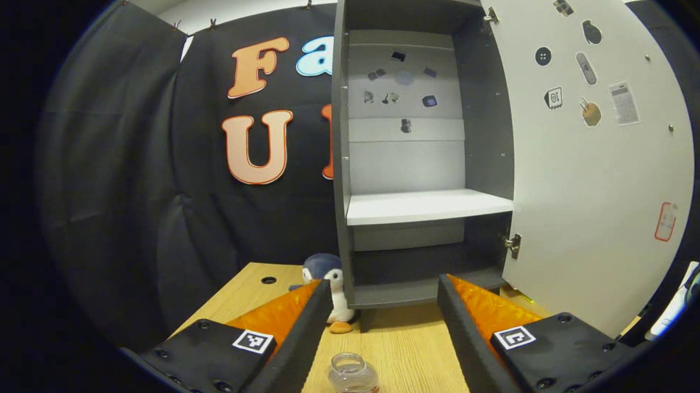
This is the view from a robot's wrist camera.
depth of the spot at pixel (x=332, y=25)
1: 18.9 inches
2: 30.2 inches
2
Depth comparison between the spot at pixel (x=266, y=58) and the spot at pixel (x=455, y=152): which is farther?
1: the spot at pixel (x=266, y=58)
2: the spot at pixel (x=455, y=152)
1
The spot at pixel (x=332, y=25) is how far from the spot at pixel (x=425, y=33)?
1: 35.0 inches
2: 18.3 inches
2
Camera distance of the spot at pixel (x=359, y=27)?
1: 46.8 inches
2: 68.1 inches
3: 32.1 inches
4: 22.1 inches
4
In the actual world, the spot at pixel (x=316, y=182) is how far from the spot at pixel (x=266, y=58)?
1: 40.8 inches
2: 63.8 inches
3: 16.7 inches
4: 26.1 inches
4
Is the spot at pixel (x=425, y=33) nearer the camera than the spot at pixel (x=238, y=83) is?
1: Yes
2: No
1
